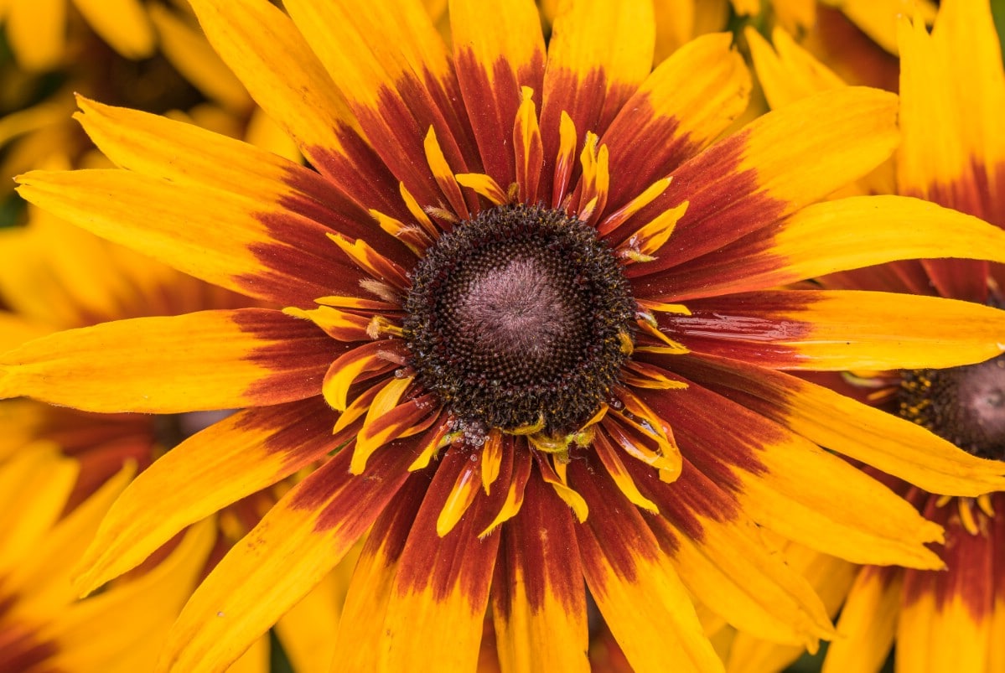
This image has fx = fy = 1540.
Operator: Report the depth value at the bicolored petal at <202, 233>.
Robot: The camera is 5.1 in from the bicolored petal at <202, 233>.
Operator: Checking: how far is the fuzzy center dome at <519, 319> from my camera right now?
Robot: 5.4 in or so.
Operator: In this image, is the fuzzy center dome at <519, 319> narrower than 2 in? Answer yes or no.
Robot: Yes.
